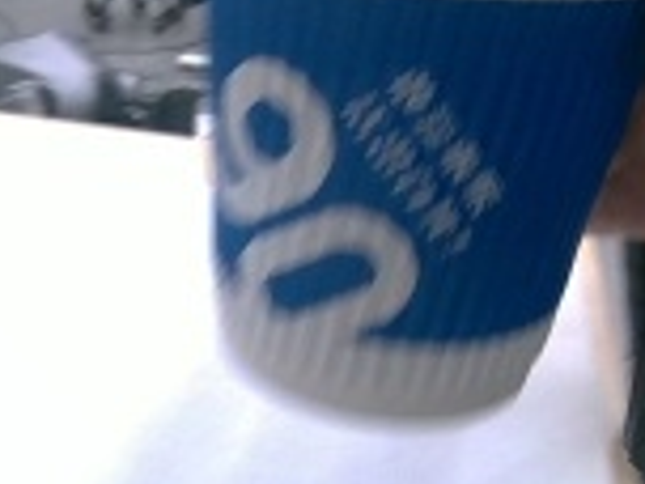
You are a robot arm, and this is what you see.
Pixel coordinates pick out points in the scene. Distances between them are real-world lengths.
What is the distance between point column 507, row 14 and point column 316, row 473, measured point to point? No need to be exact.
Answer: 9 inches
What is the distance between point column 286, row 82 and point column 468, row 379, measured point to point? No need to be exact.
Answer: 2 inches
What is the distance between point column 574, row 116 and point column 371, row 159, measured point to point? No need to be exact.
Answer: 1 inch
closer to camera: point column 507, row 14 or point column 468, row 379?
Answer: Point column 507, row 14
